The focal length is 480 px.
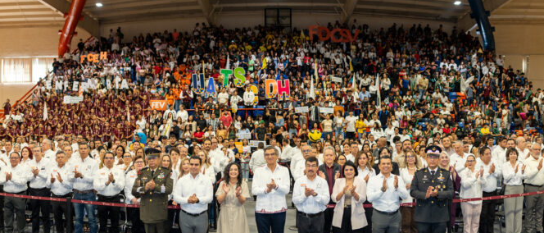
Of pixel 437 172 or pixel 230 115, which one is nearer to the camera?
pixel 437 172

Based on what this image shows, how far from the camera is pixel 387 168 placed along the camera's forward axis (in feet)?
22.4

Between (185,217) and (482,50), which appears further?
(482,50)

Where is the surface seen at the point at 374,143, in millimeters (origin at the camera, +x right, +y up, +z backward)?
(2881, -773, -13685)

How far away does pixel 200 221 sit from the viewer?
23.0 feet

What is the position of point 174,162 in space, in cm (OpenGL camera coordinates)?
(-177, -83, -888)

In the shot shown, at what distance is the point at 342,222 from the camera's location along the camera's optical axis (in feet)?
23.0

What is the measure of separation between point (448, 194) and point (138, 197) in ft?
14.5

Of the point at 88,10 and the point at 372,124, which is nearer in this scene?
the point at 372,124

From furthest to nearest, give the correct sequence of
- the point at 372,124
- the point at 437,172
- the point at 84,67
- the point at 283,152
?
the point at 84,67 > the point at 372,124 > the point at 283,152 > the point at 437,172

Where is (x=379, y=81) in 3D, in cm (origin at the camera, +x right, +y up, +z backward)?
(495, 160, -2222)

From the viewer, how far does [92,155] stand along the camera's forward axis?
33.7 ft

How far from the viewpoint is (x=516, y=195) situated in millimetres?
8631

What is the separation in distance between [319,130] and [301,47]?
28.4 ft

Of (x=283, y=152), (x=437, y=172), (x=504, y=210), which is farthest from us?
(x=283, y=152)

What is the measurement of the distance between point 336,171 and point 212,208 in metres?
3.65

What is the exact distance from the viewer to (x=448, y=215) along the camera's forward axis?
6808 mm

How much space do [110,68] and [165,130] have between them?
7.73 metres

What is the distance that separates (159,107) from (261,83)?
4474 millimetres

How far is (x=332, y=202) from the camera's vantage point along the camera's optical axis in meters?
7.65

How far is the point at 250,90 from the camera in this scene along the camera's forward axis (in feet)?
66.4

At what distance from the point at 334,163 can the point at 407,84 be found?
53.2 ft

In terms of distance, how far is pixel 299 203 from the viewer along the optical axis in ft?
22.6
